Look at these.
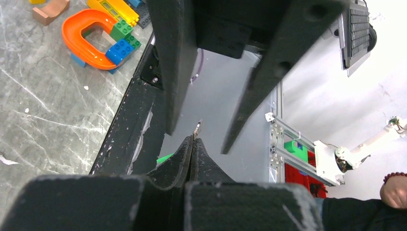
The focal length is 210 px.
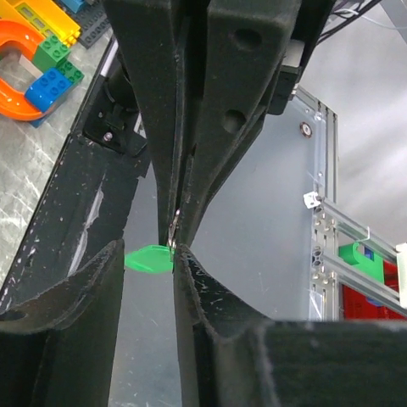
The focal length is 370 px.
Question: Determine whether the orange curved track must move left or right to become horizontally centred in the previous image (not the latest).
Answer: right

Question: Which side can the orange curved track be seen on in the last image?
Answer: left

